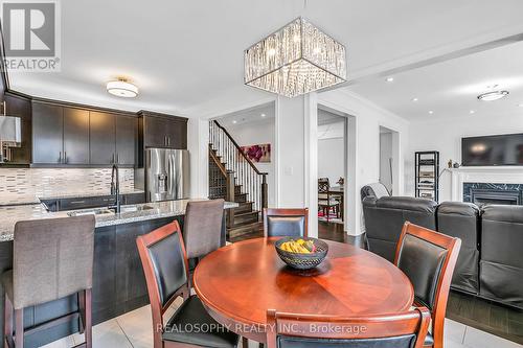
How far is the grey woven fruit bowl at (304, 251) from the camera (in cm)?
133.5
